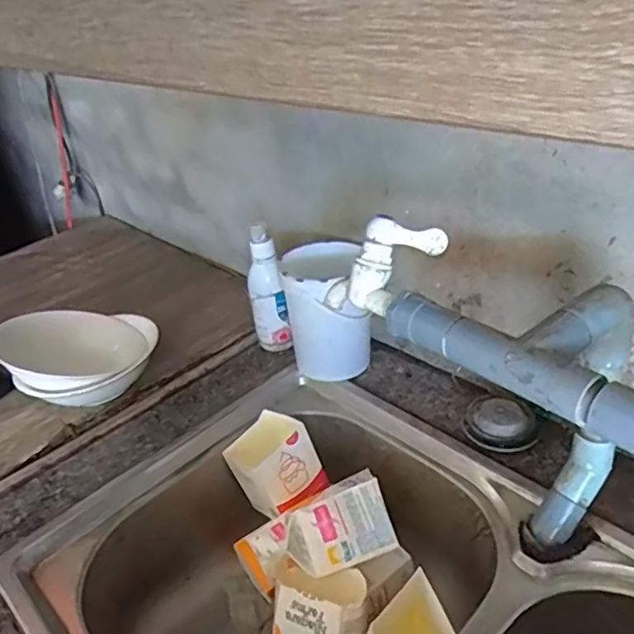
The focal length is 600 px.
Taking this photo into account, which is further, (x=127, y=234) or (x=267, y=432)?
(x=127, y=234)

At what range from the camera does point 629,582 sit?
500mm

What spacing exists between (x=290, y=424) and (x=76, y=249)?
2.119 feet

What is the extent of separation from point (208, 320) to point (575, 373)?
59.5cm

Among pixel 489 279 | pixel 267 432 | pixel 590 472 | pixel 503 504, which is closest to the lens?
pixel 590 472

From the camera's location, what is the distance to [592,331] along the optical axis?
40.8 cm

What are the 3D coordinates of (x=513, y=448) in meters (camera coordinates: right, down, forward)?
(0.202, 0.135, 0.618)

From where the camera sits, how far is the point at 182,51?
24.8 centimetres

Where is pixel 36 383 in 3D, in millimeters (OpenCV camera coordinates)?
(-311, 74, 667)

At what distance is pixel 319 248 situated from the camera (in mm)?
721

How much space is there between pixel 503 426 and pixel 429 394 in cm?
10.9

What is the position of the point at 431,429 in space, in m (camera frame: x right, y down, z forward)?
(0.124, 0.122, 0.650)

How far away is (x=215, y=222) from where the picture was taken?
1.01 meters

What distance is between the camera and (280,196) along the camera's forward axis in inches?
34.11

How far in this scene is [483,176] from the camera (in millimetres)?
586

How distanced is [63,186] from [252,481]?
0.87m

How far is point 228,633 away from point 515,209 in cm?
54.1

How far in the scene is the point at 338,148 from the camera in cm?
72.7

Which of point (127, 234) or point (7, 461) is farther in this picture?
point (127, 234)

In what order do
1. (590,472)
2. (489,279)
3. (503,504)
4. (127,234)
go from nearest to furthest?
(590,472), (503,504), (489,279), (127,234)

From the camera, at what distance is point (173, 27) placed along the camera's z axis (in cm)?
24.1

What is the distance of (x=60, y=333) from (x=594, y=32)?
2.412 ft

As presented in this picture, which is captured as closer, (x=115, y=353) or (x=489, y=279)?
(x=489, y=279)
